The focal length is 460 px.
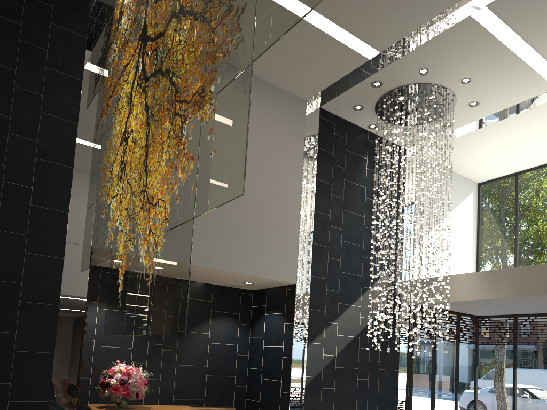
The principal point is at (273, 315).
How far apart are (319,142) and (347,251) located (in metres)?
1.93

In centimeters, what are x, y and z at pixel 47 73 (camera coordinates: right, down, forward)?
(-267, -285, 543)

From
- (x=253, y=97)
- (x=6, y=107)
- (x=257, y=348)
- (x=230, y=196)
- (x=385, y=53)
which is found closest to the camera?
(x=230, y=196)

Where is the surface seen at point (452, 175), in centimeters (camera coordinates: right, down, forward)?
(396, -310, 1020)

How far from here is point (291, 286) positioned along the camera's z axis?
24.9ft

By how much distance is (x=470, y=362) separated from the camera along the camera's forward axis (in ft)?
33.9

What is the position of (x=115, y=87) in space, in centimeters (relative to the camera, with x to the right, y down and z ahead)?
(-127, -184, 371)

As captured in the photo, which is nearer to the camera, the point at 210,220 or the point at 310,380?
the point at 210,220

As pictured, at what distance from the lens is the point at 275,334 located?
25.7 ft

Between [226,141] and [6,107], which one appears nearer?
[226,141]

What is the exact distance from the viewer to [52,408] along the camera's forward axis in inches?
210

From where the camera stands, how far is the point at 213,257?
6634 mm

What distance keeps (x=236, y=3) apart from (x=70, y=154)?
4.18 meters

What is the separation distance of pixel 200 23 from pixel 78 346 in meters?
4.13

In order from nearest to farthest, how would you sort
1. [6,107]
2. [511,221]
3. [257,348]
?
[6,107] < [257,348] < [511,221]

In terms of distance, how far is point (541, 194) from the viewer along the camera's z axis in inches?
379

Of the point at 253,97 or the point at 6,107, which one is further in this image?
the point at 253,97

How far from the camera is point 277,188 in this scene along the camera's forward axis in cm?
736

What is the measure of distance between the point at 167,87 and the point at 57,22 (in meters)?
4.07

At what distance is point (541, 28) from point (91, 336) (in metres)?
7.35

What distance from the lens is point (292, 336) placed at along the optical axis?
24.4ft

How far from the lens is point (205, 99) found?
225 centimetres

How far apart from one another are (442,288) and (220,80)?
24.2ft
